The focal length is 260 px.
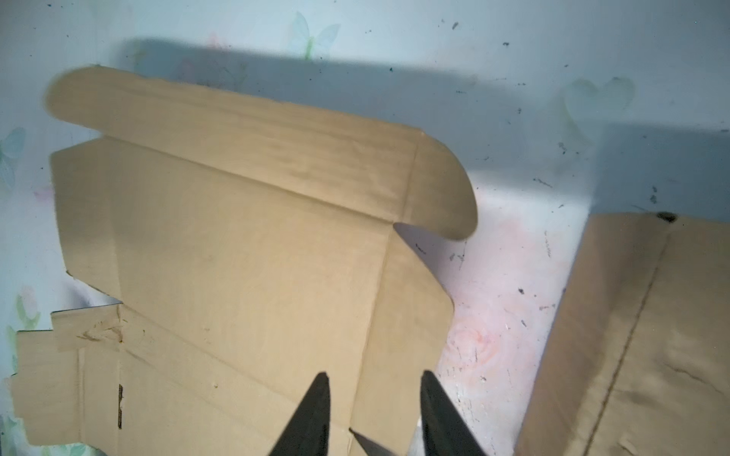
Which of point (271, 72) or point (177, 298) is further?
point (177, 298)

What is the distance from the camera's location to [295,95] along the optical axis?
0.676ft

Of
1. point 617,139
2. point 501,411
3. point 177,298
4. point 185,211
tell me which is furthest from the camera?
point 177,298

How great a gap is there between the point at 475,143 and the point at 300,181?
11.6 centimetres

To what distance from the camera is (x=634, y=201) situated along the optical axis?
0.490 ft

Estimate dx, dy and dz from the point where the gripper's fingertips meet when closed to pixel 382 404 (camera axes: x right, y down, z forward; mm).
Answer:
(9, 57, 84)

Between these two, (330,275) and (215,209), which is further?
(215,209)

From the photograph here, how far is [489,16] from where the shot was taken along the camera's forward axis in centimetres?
16.4

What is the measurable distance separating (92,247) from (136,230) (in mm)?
62

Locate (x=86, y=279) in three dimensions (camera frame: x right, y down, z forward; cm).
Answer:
(-28.9, 3.8, 26.0)

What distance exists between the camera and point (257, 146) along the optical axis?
0.158 m

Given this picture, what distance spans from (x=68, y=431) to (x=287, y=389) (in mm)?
343

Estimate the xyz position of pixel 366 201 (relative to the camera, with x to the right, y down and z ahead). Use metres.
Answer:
(-0.002, -0.019, 0.141)

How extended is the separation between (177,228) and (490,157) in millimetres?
248

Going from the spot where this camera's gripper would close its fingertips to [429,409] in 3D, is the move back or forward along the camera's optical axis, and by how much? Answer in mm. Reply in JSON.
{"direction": "back", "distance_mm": 18}

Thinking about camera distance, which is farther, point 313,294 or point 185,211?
point 185,211

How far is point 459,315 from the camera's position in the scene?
0.182 m

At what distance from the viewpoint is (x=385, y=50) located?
0.184m

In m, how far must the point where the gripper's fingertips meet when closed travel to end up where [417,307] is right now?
0.065

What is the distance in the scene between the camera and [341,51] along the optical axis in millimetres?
193

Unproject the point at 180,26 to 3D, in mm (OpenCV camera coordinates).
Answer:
(-173, -181, 234)

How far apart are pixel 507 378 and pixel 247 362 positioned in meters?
0.206

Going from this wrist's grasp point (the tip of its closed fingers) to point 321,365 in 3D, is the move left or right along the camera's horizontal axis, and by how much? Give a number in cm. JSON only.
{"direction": "left", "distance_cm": 3.7}

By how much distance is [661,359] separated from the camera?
0.107 m

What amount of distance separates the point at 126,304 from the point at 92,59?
0.242m

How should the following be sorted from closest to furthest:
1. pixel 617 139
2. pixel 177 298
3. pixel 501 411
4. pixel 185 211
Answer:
1. pixel 617 139
2. pixel 501 411
3. pixel 185 211
4. pixel 177 298

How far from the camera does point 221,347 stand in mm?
230
